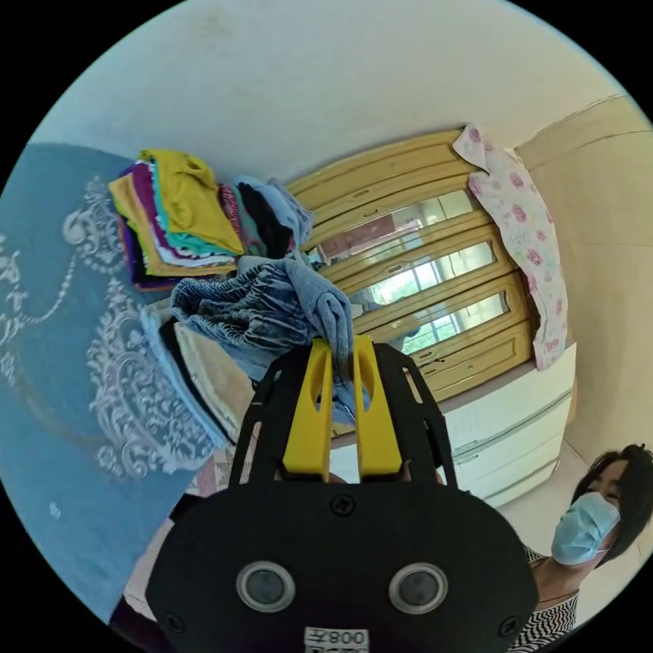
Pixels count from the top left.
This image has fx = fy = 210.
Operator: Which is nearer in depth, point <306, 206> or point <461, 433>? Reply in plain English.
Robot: Comparing point <306, 206> and point <461, 433>, the smaller distance from the camera belongs to point <306, 206>.
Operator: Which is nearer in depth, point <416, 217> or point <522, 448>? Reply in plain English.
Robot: Comparing point <416, 217> and point <522, 448>, the smaller distance from the camera belongs to point <416, 217>.
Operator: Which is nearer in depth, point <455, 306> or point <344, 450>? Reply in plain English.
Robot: Comparing point <455, 306> and point <344, 450>, the smaller distance from the camera belongs to point <455, 306>.
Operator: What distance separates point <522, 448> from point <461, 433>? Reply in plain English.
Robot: Going straight from point <522, 448> to point <461, 433> covers 1.23 meters.
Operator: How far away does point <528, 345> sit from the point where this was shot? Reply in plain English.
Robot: The range from the camera to point <528, 345> is 1.60 meters.
